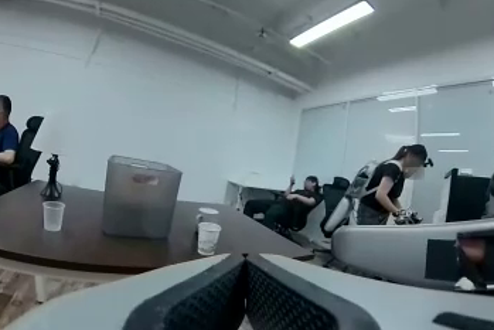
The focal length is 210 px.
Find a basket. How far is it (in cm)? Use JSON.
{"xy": [140, 197], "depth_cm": 62.1}
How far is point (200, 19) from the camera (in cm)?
322.5
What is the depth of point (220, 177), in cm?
367.5
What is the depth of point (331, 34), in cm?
351.3
